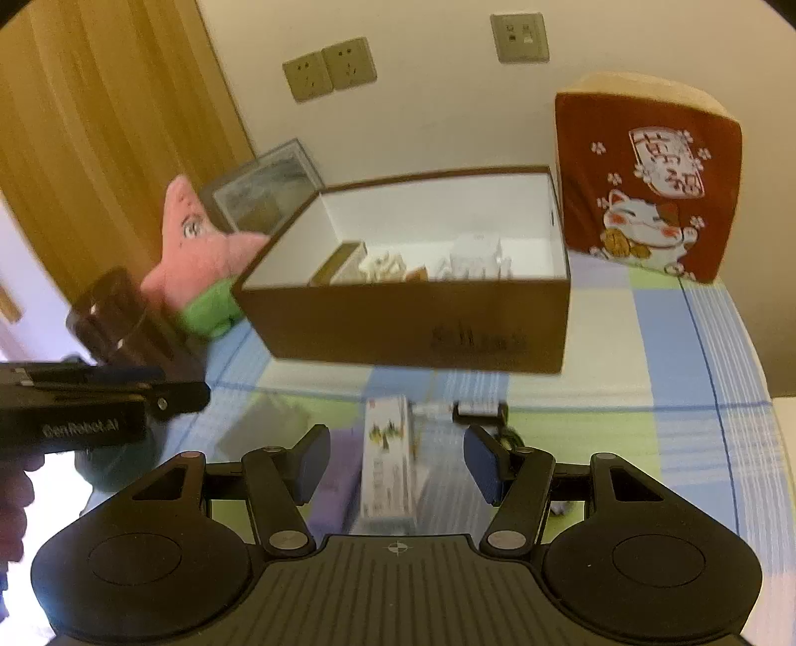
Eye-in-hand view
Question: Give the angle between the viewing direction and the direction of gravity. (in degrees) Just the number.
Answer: 49

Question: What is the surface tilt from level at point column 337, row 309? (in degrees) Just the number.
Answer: 88

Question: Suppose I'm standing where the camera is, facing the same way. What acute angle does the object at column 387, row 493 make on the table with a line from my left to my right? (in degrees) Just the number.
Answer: 88

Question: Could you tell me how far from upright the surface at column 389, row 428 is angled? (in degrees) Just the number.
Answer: 81

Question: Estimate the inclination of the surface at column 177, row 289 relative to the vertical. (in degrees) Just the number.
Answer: 31

